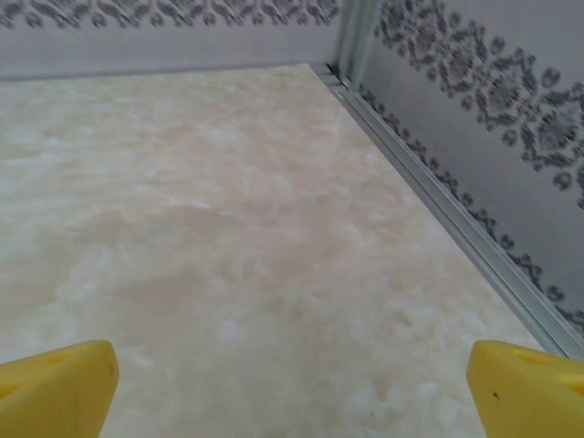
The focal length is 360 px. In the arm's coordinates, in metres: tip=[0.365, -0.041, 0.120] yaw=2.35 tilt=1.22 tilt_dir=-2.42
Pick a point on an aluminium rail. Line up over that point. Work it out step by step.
Aluminium rail: at (438, 195)
Going straight down, the gripper lands: below the picture
Gap right in the picture ≈ 0.170 m
Gap up in the picture ≈ 0.231 m
Picture right, in the arm's axes = (cos(yaw), sin(yaw)) = (cos(2.35), sin(2.35)) = (-0.703, 0.711)
Picture up, in the arm's axes = (-sin(yaw), cos(yaw)) = (-0.711, -0.703)
Move = gap right × picture right + gap up × picture up = 0.170 × (-0.703, 0.711) + 0.231 × (-0.711, -0.703) = (-0.284, -0.042) m
Goal = tip + move = (0.365, -0.041) + (-0.284, -0.042) = (0.081, -0.083) m
Length of the move = √((-0.284)² + (-0.042)²) = 0.287 m
Already lined up (within 0.02 m)? 0.287 ≥ 0.02, so no
